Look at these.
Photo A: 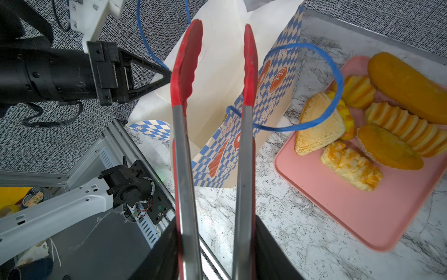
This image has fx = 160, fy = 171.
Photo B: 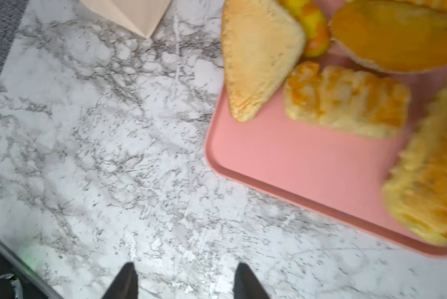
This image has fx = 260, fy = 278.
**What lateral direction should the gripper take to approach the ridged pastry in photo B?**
right

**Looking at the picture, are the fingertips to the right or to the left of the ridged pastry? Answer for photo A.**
left

